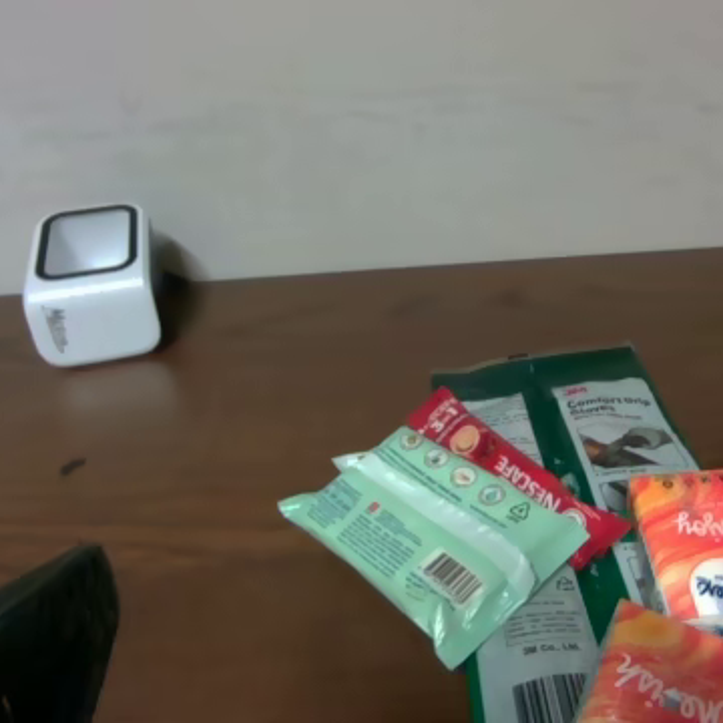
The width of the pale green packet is 74 millimetres.
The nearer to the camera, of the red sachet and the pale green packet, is the pale green packet.
